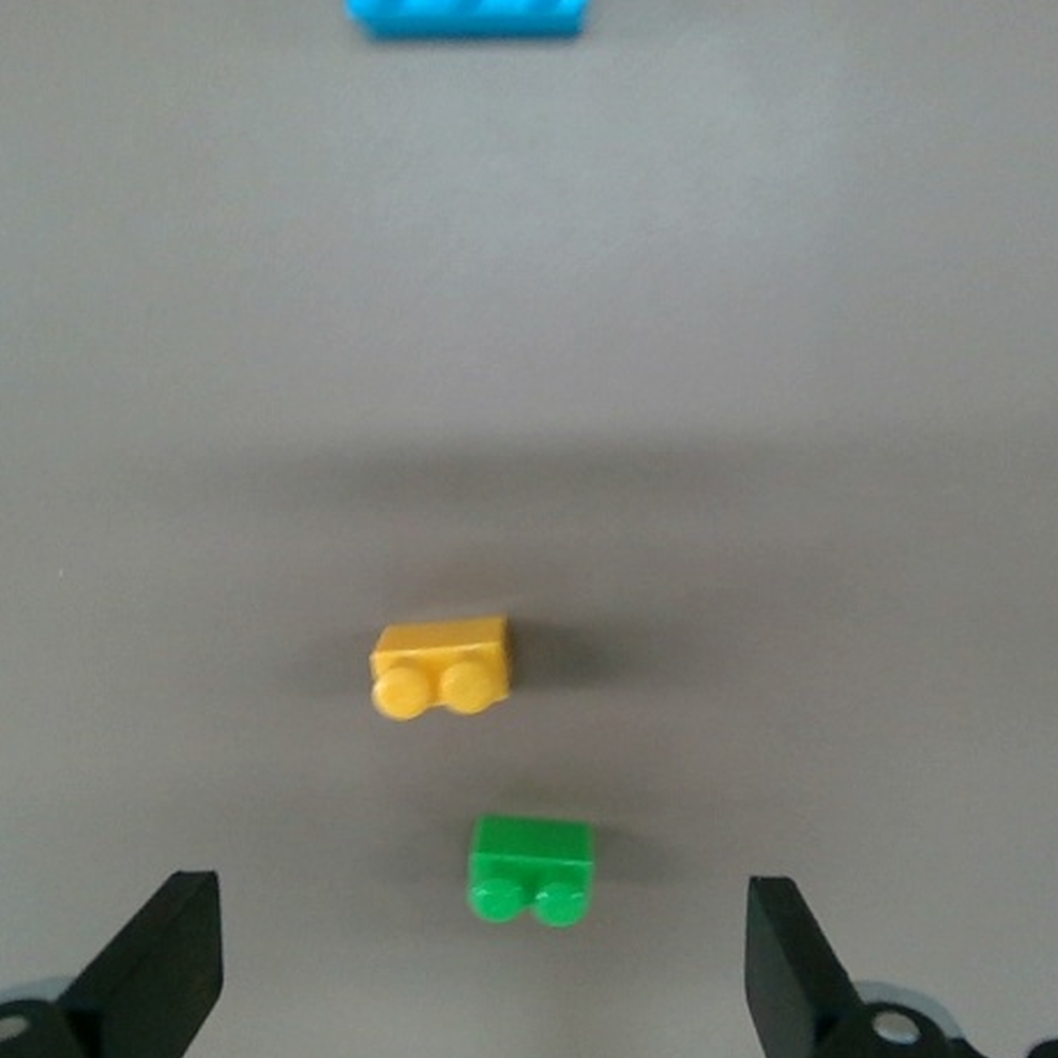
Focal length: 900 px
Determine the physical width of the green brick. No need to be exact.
The green brick has a width of 0.06 m.

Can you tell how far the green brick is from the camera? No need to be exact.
The green brick sits 0.47 m from the camera.

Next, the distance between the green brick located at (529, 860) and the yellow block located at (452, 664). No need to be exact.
The estimated distance from the yellow block located at (452, 664) to the green brick located at (529, 860) is 0.12 m.

